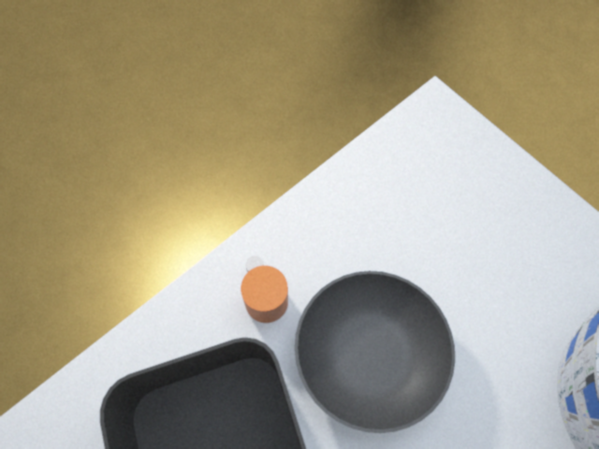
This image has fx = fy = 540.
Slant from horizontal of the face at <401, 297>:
48 deg
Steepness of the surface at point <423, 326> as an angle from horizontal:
43 deg
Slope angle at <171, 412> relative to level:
0 deg
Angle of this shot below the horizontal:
67 deg
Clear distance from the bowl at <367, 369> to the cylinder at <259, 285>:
18mm
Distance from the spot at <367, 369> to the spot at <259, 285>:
128mm
